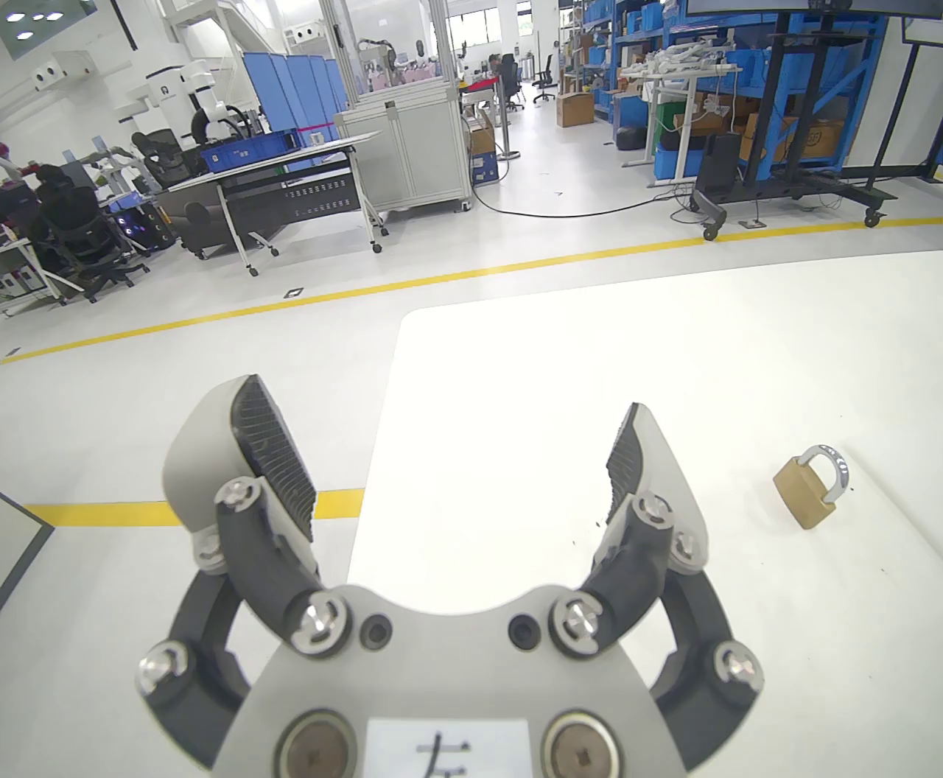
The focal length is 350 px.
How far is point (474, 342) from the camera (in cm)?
46.9
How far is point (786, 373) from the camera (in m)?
0.353
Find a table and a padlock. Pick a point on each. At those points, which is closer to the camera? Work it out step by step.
Table: pixel (516, 356), depth ≈ 43.8 cm
Padlock: pixel (812, 491), depth ≈ 23.8 cm
Depths: 23.8 < 43.8
Closer to the camera: padlock
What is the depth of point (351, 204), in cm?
264.0
